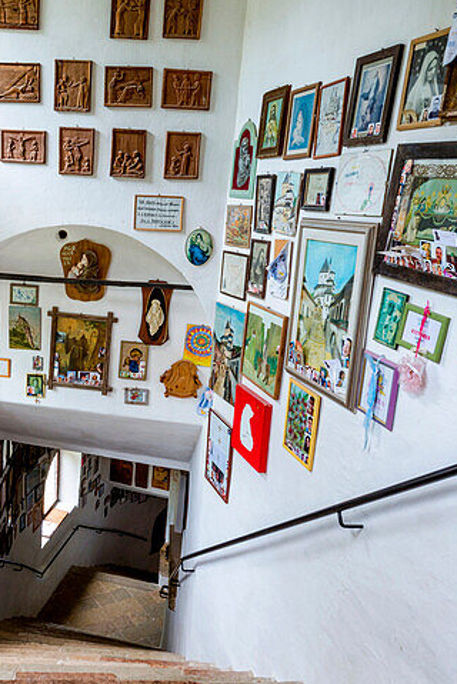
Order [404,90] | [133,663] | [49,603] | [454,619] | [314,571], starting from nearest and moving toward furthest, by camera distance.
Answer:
[454,619] < [404,90] < [314,571] < [133,663] < [49,603]

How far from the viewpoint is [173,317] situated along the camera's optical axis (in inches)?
195

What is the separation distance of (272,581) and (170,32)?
11.2 feet

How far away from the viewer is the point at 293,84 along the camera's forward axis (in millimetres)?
3345

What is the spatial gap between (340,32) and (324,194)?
71cm

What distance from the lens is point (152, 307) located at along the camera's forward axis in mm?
4923

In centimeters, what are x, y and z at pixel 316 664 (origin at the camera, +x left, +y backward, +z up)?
(-36, -293, -144)

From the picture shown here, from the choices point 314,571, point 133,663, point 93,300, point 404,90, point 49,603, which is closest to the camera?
point 404,90

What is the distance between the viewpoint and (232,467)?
14.0ft

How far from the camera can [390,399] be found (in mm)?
2414

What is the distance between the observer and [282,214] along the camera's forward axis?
342 cm

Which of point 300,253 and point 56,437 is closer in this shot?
point 300,253

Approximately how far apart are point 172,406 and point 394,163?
3.14 metres

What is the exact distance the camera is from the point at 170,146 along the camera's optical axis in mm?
4274

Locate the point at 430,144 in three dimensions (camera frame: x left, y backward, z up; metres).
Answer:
(-0.65, -2.26, 0.66)

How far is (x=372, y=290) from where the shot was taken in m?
2.54

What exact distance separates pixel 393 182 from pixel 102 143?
8.00ft

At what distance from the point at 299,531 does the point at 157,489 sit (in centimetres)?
516

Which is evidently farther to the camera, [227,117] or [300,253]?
[227,117]

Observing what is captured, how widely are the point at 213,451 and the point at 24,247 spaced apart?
7.15 feet

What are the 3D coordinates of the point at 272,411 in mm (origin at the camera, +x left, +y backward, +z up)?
(-203, -3501, -378)

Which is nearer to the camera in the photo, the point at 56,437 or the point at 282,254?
the point at 282,254

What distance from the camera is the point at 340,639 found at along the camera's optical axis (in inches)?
107
